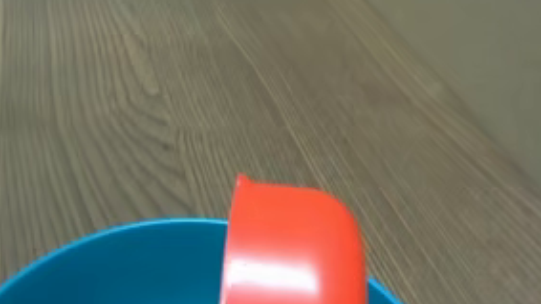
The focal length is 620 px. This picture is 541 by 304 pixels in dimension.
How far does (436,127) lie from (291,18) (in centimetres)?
20.3

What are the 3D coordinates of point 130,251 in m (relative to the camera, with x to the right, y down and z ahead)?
(-0.055, 0.039, 0.240)

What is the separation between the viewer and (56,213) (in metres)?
0.376

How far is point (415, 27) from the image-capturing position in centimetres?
60.3

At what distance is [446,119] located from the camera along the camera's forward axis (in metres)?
0.521

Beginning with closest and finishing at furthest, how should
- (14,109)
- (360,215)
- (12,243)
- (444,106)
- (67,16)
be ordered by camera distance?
(12,243) → (360,215) → (14,109) → (444,106) → (67,16)

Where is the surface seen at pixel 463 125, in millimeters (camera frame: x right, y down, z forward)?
(156, -22, 518)

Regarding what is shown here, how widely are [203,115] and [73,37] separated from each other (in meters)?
0.160

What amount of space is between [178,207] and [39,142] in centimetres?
11.6

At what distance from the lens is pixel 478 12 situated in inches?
20.28

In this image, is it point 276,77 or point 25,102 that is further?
point 276,77

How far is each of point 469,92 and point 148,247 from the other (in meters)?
0.373

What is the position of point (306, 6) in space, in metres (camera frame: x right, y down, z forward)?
(0.037, -0.152, 0.659)

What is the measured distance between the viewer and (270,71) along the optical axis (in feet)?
1.789

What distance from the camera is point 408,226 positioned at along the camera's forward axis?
412 millimetres

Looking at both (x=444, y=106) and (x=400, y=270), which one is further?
(x=444, y=106)

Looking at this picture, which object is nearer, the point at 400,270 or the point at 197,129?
the point at 400,270

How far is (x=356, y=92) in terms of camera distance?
1.755 ft

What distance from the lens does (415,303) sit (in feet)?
1.189

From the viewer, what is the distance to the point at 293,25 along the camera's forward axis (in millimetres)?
619

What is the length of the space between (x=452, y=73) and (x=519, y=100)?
0.088m

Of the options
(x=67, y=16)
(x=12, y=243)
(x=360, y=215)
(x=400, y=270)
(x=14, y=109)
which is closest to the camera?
(x=12, y=243)

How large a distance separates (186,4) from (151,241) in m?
0.430
